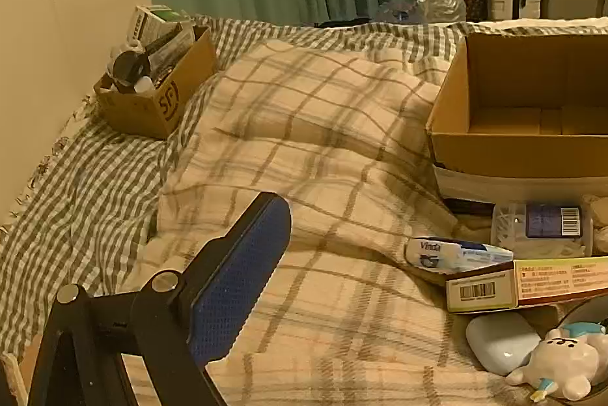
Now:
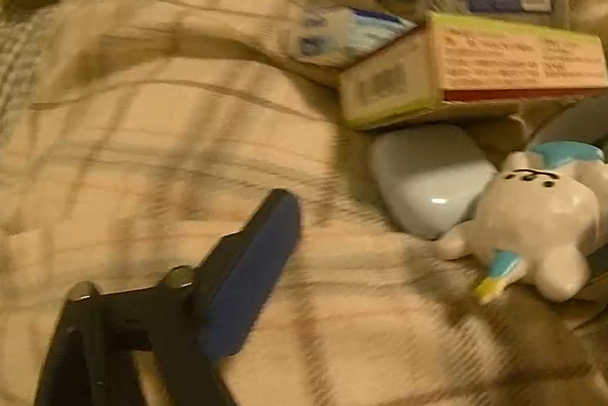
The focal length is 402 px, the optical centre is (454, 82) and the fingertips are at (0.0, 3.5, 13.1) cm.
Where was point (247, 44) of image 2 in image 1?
[381, 253]
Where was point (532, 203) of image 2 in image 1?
[561, 355]
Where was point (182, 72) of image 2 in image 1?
[334, 265]
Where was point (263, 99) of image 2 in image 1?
[398, 292]
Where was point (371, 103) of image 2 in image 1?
[469, 300]
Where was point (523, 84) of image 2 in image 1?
[560, 293]
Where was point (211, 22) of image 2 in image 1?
[353, 234]
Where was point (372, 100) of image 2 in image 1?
[470, 299]
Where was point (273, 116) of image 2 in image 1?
[406, 303]
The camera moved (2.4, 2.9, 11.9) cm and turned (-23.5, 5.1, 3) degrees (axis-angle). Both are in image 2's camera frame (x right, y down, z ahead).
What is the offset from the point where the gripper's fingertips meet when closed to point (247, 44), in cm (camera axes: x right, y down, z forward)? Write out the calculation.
Same point in image 1: (381, 253)
Lens distortion: too large to triangulate
Estimated depth ≈ 17.6 cm
Right of the camera ≈ -10.0 cm
Down from the camera ≈ -1.9 cm
From the fingertips = (right, down, depth) − fingertips = (-10.0, -1.9, 17.6) − (0.0, 3.5, 13.1) = (-10.0, -5.4, 4.5) cm
Would the fingertips close on that exact spot? no
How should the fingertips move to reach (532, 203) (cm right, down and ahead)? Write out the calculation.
Same point in image 1: (561, 355)
Lens distortion: too large to triangulate
Estimated depth ≈ 11.8 cm
Right of the camera ≈ 2.4 cm
Down from the camera ≈ 3.7 cm
From the fingertips = (right, down, depth) − fingertips = (2.4, 3.7, 11.8) − (0.0, 3.5, 13.1) = (2.4, 0.2, -1.3) cm
Would the fingertips close on that exact spot? maybe
